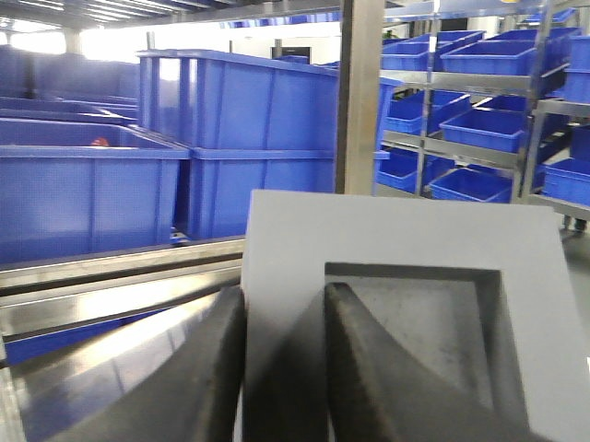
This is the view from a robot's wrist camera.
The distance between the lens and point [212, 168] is 77.7 cm.
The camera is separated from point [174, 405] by 6.7 cm.
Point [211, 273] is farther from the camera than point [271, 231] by 59.3 cm.
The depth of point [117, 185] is 68.9 cm.
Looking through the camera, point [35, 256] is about 65.2 cm away.
